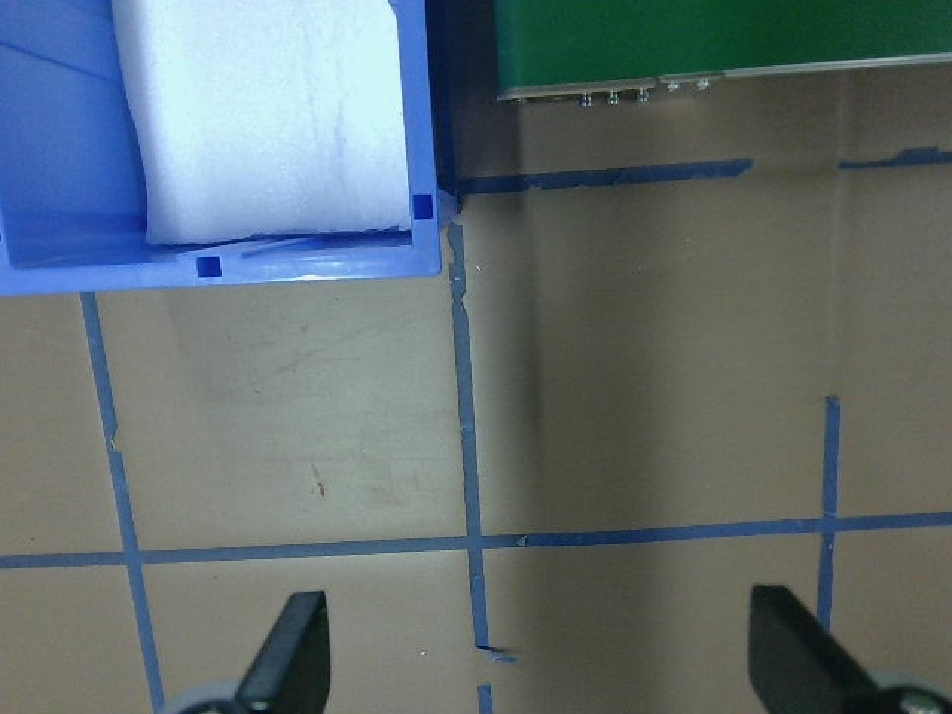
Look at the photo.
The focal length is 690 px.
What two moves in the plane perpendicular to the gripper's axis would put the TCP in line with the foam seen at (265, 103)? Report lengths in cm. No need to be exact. To line the gripper up with the foam seen at (265, 103) in its own frame, it should move 14 centimeters to the left and 18 centimeters up.
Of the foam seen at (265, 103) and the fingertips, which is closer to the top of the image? The foam seen at (265, 103) is closer to the top edge than the fingertips.
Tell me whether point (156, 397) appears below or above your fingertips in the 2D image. Point (156, 397) appears above the fingertips in the 2D image.
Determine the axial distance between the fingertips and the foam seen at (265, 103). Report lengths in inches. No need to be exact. Along where the gripper points, the separation between its tips and the foam seen at (265, 103) is 10 inches.
